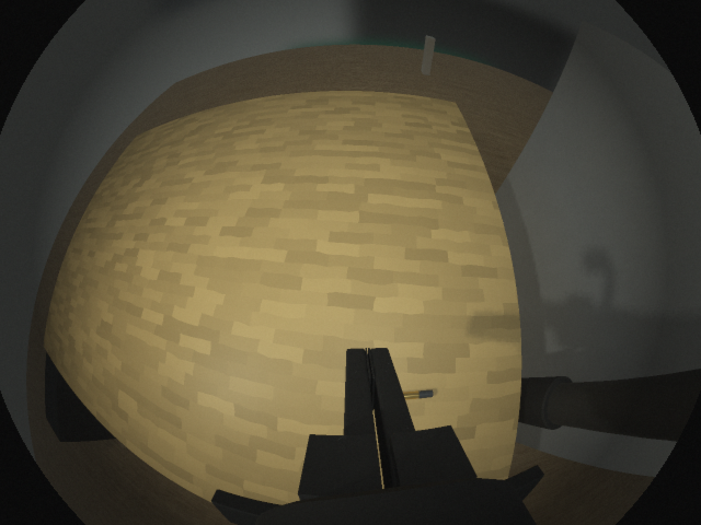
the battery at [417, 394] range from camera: 25.0 cm
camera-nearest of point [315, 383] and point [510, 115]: Point [315, 383]
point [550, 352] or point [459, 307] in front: Point [459, 307]
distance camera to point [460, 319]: 29.7 cm
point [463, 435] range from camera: 22.7 cm
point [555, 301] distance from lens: 49.8 cm
